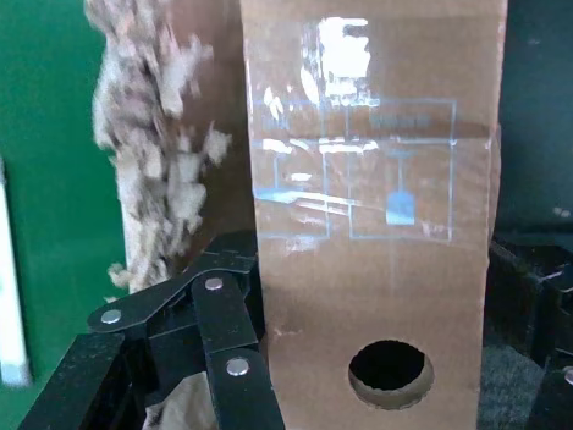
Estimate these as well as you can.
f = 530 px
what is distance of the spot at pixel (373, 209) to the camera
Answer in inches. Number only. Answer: 5.0
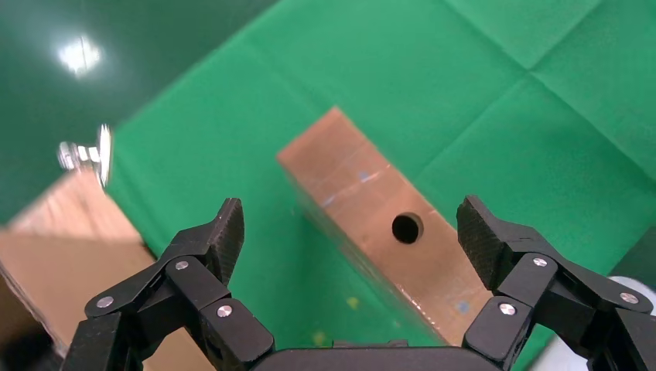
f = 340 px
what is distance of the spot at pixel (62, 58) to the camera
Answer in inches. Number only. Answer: 16.4
